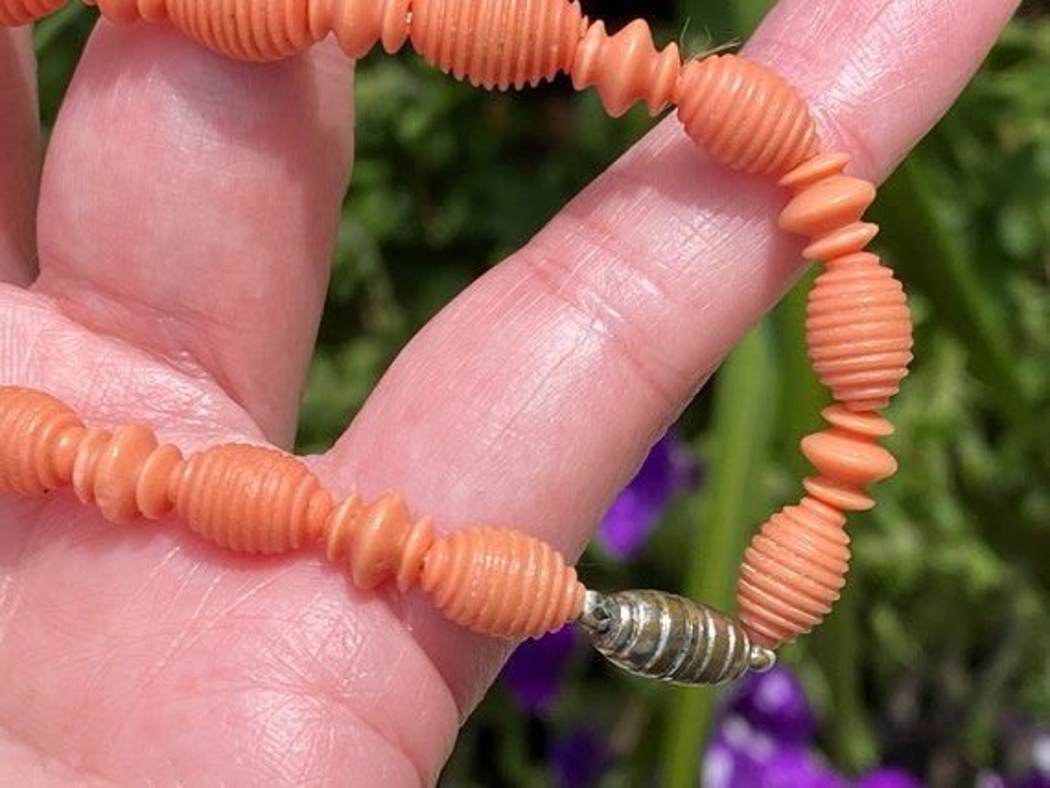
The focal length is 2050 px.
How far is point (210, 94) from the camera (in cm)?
22.1
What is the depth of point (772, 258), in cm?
22.2
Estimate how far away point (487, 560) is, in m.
0.207
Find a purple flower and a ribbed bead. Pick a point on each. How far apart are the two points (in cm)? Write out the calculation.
Purple flower: pixel (647, 496), depth ≈ 28.6 cm
Ribbed bead: pixel (501, 582), depth ≈ 20.6 cm
Offset in the image plane ≈ 2.0 cm
Depth offset = 28.6 - 20.6 = 8.0 cm
Total distance = √(offset in the image plane² + depth offset²) = √(2.0² + 8.0²) = 8.2 cm
